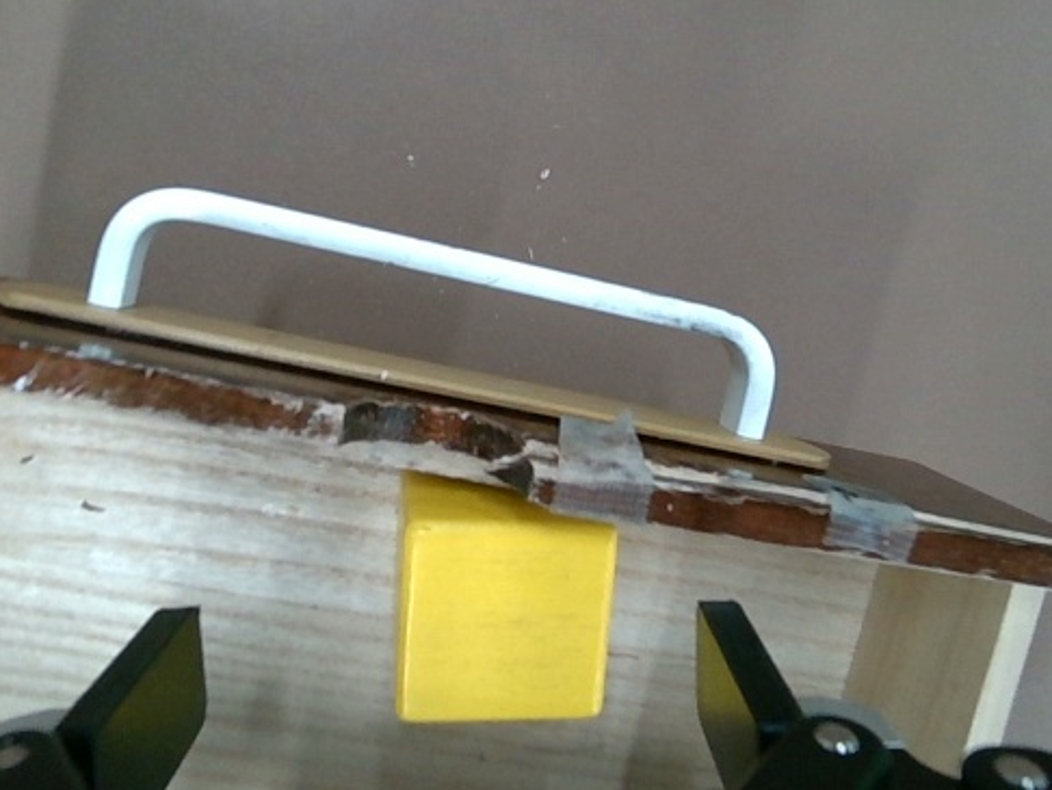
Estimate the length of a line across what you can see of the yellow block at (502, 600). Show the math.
Actual size ≈ 4.8 cm
Opposite edges: (399, 596), (611, 605)
Size in pixels = √((611 - 399)² + (605 - 596)²) = 212 px
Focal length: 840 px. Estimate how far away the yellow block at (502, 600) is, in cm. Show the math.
Depth = focal length · actual size / size in pixels = 840 · 4.8 / 212 = 19.0 cm
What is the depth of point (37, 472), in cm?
21.9
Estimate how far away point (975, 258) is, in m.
0.375
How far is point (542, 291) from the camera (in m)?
0.201
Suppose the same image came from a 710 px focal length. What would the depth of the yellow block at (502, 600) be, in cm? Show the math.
Depth = focal length · actual size / size in pixels = 710 · 4.8 / 212 = 16.1 cm
